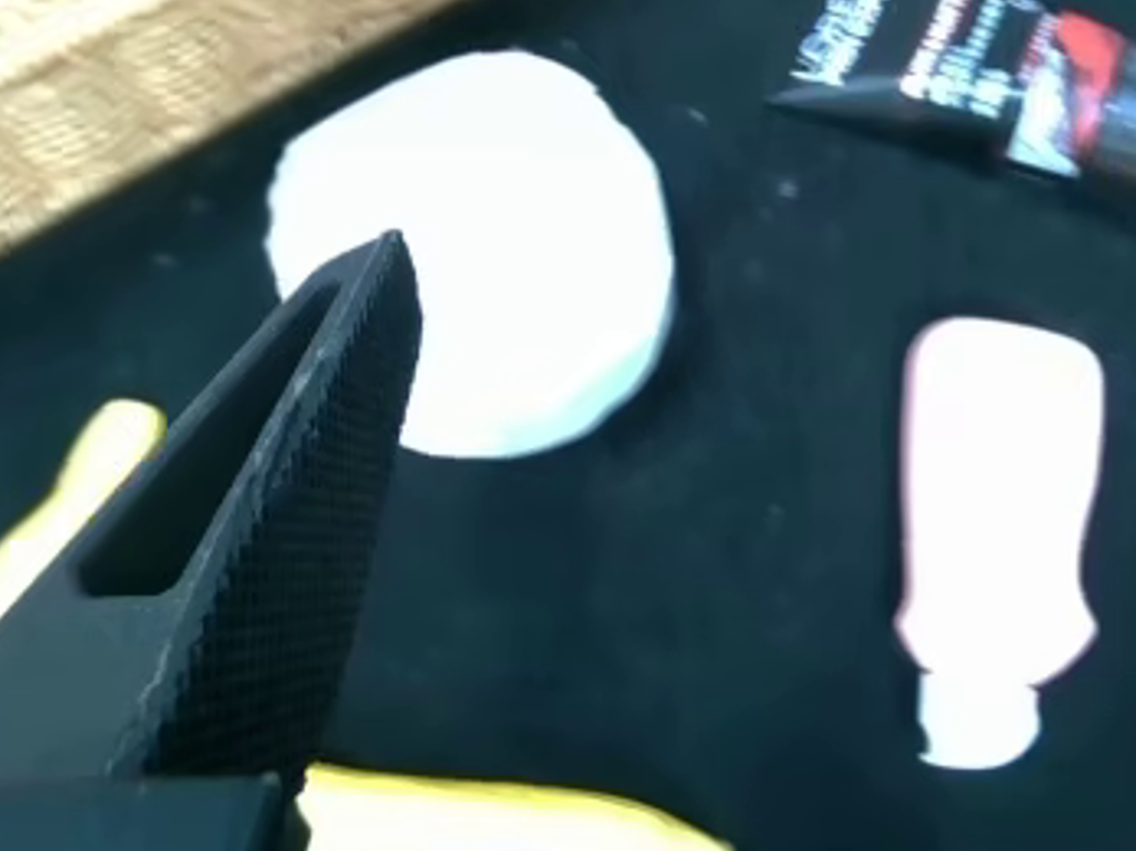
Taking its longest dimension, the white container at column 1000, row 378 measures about 114mm.
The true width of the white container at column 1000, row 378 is 48mm.
